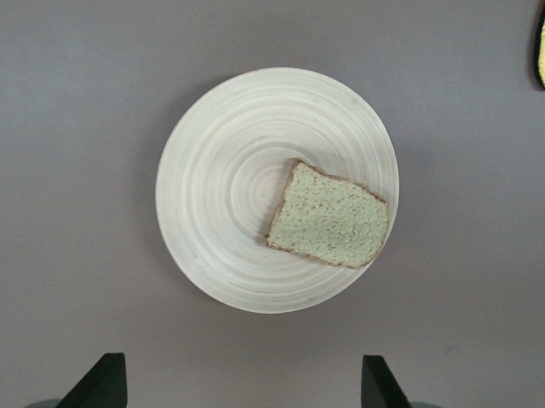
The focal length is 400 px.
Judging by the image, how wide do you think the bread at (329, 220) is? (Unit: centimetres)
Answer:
The bread at (329, 220): about 14.0 centimetres.
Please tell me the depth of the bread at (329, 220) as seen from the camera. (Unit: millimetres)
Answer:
511 millimetres.
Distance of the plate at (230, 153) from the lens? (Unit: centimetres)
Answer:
About 48.7 centimetres.
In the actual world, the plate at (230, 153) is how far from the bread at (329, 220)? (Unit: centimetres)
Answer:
That's roughly 15.0 centimetres.
